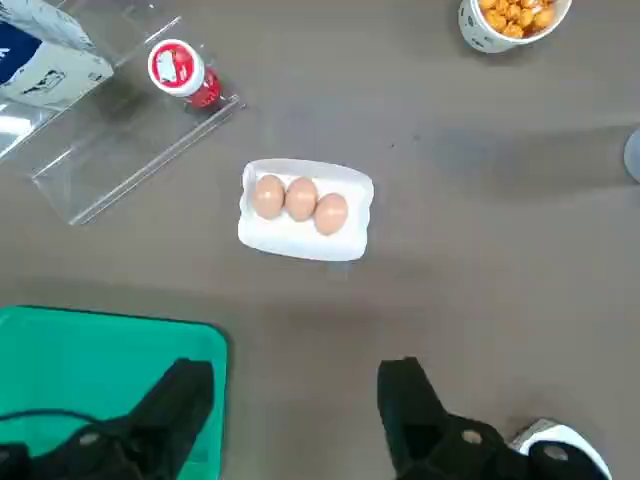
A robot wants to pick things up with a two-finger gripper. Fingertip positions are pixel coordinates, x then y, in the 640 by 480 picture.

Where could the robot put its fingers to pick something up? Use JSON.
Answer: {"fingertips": [[164, 102], [203, 47]]}

